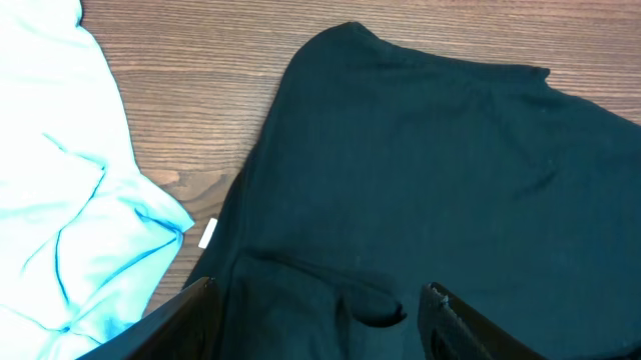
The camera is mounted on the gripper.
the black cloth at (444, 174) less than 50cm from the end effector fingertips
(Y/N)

Y

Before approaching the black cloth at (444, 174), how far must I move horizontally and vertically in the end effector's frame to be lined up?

right by 11.3cm, down by 5.4cm

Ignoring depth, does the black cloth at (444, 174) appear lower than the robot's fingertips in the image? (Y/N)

N

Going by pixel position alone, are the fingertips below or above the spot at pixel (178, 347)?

above

